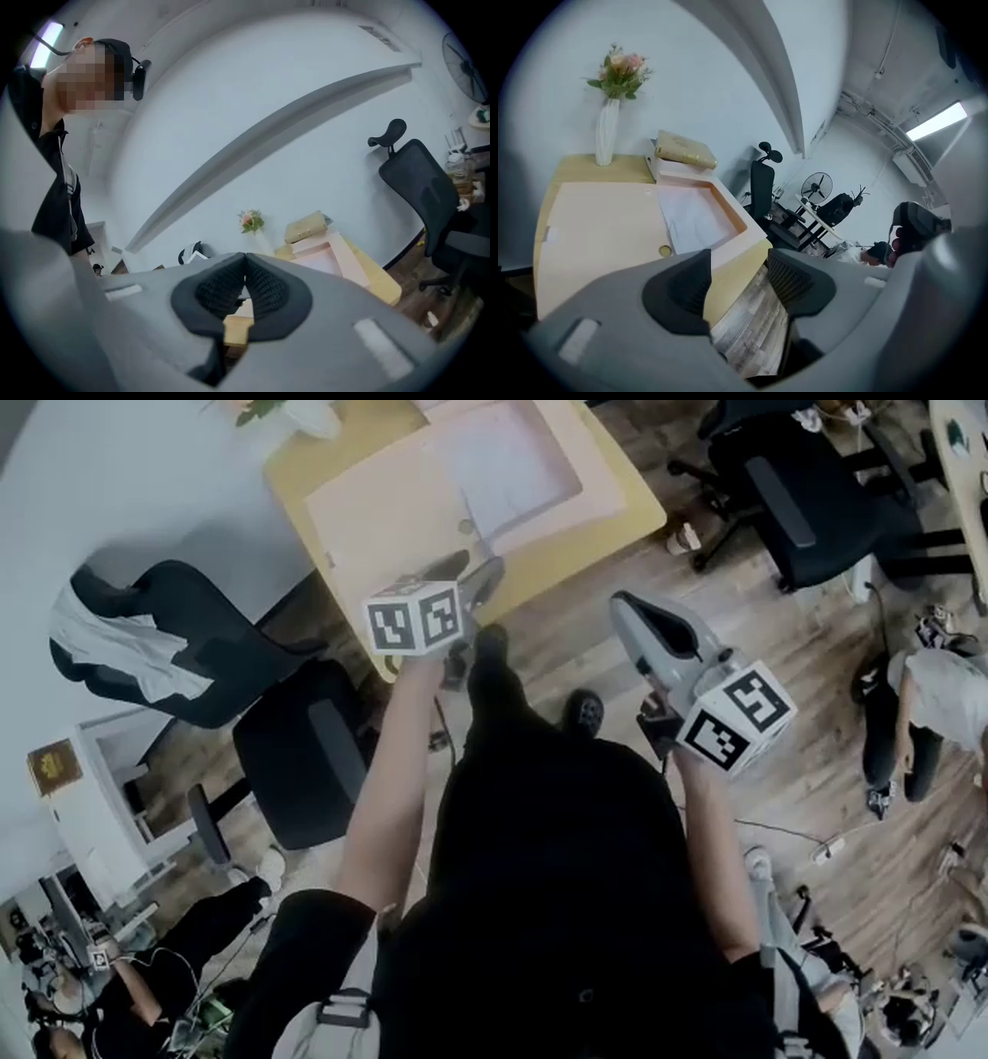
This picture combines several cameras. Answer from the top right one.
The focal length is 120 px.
Looking at this photo, what's the depth of the small gold disc at (666, 250)?
The depth is 9 inches.
Looking at this photo, what's the depth of the surface at (760, 99)?
The depth is 27 inches.
Looking at this photo, what's the depth of the surface at (808, 166)?
The depth is 108 inches.
Looking at this photo, what's the depth of the surface at (817, 103)?
The depth is 40 inches.
Looking at this photo, what's the depth of the tan pouch at (684, 150)?
The depth is 14 inches.
Looking at this photo, what's the depth of the surface at (827, 243)?
The depth is 99 inches.
Could you check if the surface at (794, 157) is closer to the camera than 190 inches? Yes or no?
yes
